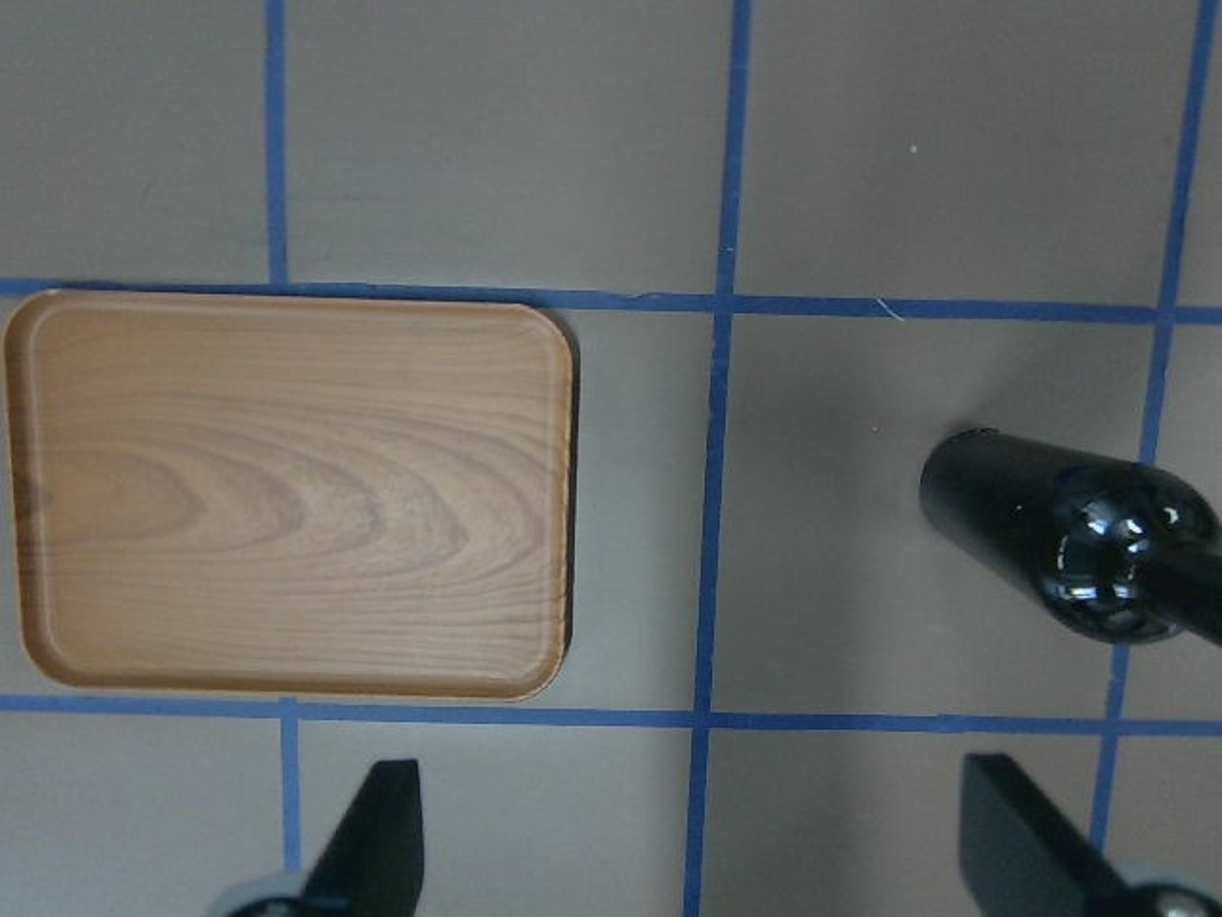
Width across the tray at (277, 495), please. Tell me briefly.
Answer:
31.0 cm, roughly.
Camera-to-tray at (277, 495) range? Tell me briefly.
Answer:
About 49.9 cm.
